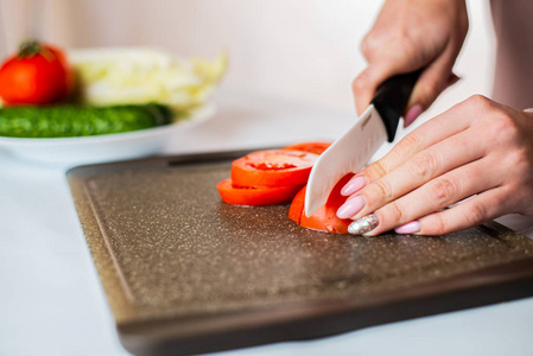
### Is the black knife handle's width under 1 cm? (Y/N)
N.

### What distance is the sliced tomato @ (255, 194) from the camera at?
70.0 cm.

